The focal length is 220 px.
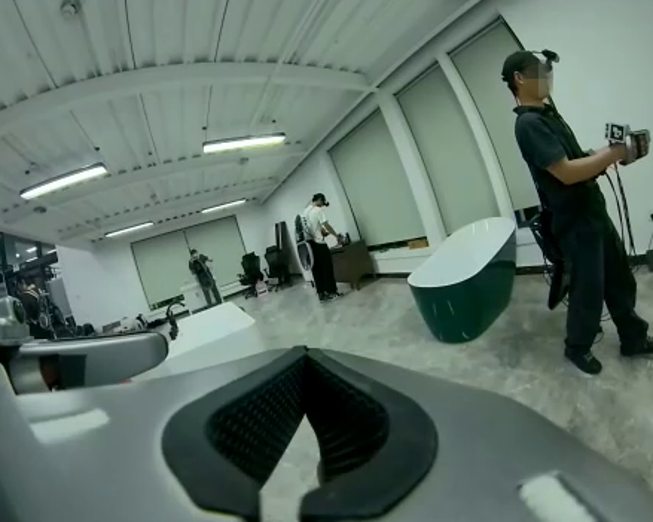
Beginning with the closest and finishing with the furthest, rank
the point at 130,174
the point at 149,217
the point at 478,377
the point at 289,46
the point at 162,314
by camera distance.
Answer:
the point at 478,377
the point at 289,46
the point at 130,174
the point at 149,217
the point at 162,314

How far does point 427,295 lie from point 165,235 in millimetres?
5637

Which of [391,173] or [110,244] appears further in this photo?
[110,244]

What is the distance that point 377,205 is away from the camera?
3560 mm

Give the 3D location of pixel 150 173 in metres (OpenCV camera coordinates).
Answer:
(-2.593, -1.251, 2.610)

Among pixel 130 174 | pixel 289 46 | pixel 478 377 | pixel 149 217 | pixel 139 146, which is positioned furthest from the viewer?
pixel 149 217

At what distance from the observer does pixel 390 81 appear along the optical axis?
2.363 meters

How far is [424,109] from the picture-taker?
7.626 ft

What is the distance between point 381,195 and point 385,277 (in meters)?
1.364

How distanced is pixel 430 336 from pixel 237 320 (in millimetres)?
1598

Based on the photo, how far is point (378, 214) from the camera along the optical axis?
3602 mm

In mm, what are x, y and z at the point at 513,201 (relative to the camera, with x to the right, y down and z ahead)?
(2012, -583, 1977)

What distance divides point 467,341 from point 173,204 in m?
5.453

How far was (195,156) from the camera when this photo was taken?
2.934 meters

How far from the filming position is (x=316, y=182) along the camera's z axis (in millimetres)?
4396

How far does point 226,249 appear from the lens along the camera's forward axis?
17.459 feet

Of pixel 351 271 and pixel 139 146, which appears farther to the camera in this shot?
pixel 351 271

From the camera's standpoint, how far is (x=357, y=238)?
4.148 meters

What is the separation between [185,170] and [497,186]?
4.109 m

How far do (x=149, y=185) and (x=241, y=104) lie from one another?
2377 mm

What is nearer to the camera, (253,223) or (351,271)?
(351,271)

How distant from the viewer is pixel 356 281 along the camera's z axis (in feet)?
12.131

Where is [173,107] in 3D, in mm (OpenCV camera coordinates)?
(-1628, -1606, 1757)
